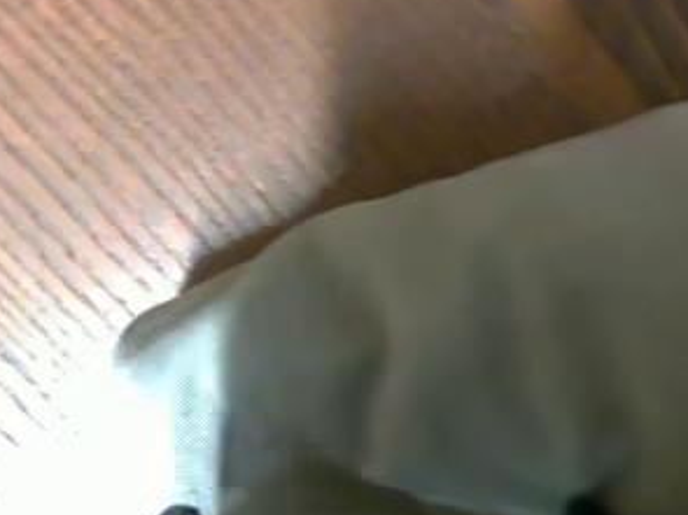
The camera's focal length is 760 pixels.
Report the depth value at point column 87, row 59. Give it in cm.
12.8 centimeters
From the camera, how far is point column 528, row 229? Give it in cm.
10.7 centimeters
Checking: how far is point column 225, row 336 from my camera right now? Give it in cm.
12.1 centimeters
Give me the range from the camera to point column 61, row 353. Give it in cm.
13.5 centimeters
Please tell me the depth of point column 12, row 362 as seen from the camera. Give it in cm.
13.6 centimeters
